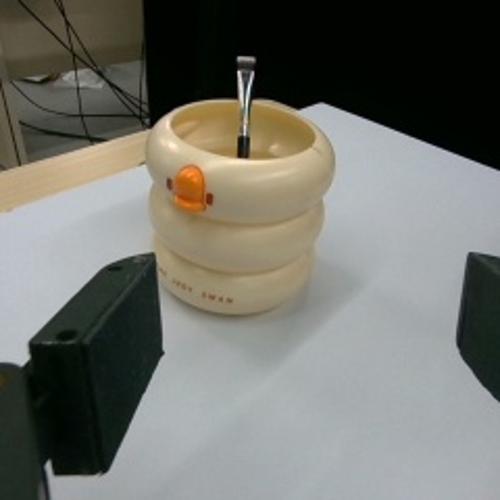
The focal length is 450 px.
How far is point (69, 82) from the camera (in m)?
2.409
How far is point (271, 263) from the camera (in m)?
0.247
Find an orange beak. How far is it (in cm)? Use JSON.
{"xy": [190, 188], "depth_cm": 21.2}
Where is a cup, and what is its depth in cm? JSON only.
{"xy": [240, 209], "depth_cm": 21.8}
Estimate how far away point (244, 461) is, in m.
0.202
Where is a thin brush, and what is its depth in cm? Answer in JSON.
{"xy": [244, 103], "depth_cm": 26.8}
